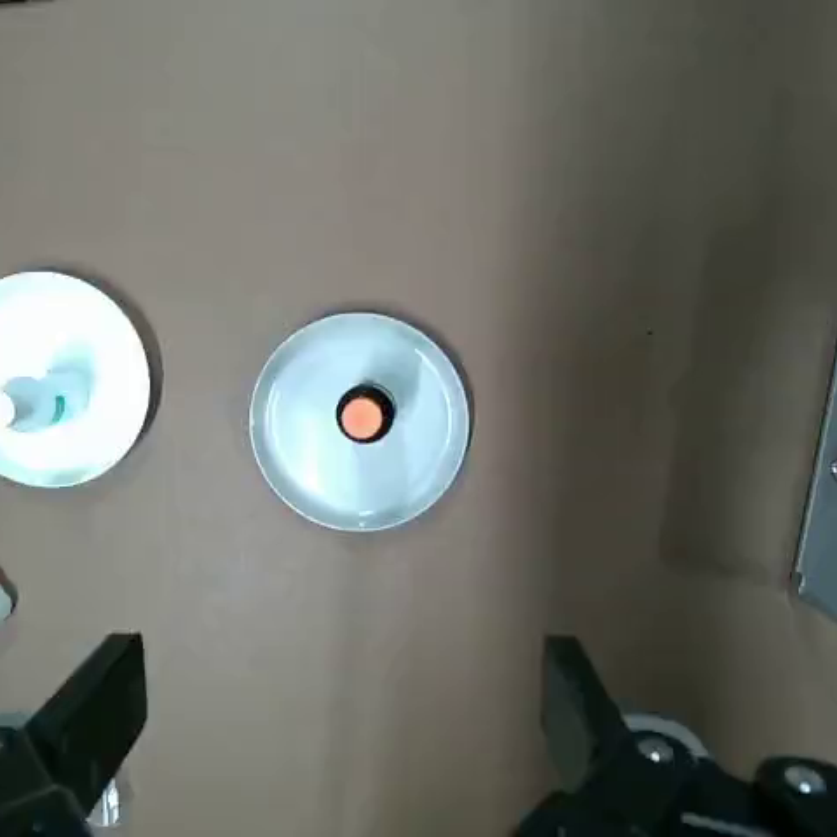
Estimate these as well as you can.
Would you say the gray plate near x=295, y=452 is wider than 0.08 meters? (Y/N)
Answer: Y
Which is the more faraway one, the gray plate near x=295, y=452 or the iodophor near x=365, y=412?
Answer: the gray plate
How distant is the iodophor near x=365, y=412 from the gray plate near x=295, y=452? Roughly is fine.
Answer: 13 centimeters
